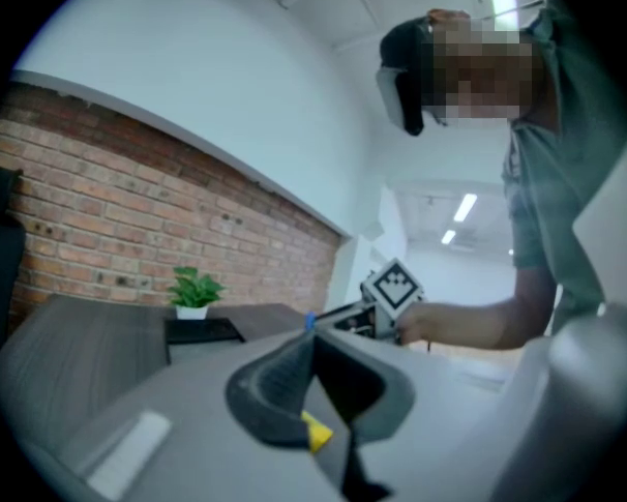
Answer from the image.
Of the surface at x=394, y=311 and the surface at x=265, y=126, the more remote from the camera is the surface at x=265, y=126.
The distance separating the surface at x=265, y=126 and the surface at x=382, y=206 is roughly 1203 millimeters.
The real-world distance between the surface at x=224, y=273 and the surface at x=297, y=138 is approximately 797 millimeters.
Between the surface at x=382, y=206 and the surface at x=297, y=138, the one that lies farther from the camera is the surface at x=382, y=206.
